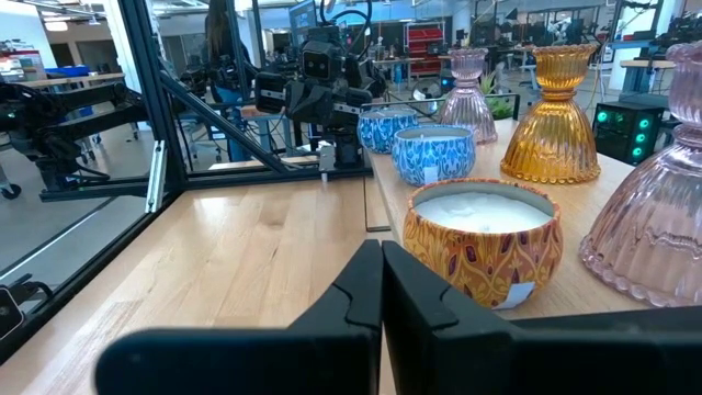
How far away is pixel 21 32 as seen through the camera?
3986mm

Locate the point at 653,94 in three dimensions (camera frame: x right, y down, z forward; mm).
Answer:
(2795, -937, 3258)

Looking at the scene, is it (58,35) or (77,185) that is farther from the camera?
(58,35)

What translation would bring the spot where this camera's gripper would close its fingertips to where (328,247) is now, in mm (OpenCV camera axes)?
(-40, 50, 376)

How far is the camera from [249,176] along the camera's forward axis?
74.8 centimetres

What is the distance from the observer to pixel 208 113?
695 mm

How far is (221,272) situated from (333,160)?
367 mm

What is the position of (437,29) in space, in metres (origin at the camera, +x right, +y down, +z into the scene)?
(0.948, -1.823, 3.868)

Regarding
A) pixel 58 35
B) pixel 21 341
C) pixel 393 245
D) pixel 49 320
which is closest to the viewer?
pixel 393 245

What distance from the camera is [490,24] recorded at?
3859 mm

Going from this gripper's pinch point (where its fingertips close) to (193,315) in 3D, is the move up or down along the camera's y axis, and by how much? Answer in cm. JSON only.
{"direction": "down", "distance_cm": 10.6}

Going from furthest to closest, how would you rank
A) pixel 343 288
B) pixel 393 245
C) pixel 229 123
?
1. pixel 229 123
2. pixel 393 245
3. pixel 343 288

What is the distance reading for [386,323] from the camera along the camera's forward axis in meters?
0.093

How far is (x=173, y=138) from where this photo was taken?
0.709m

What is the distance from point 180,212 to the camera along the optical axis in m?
0.633

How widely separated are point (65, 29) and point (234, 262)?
542.0 cm

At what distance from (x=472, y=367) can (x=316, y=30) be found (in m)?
0.621

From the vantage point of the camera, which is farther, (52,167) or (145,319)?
(52,167)

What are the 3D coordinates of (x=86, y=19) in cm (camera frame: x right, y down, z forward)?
(-326.4, -219.6, 437.6)

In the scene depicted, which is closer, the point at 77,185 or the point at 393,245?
the point at 393,245

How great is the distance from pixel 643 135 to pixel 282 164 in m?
3.508

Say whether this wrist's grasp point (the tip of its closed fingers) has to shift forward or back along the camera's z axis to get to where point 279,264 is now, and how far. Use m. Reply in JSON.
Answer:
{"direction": "forward", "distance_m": 0.343}

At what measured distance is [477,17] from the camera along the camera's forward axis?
12.579 ft

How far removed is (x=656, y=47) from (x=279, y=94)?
4.079 m

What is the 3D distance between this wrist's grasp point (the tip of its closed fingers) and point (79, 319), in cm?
42.1

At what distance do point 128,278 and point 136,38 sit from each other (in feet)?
1.445

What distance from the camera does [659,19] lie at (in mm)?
3432
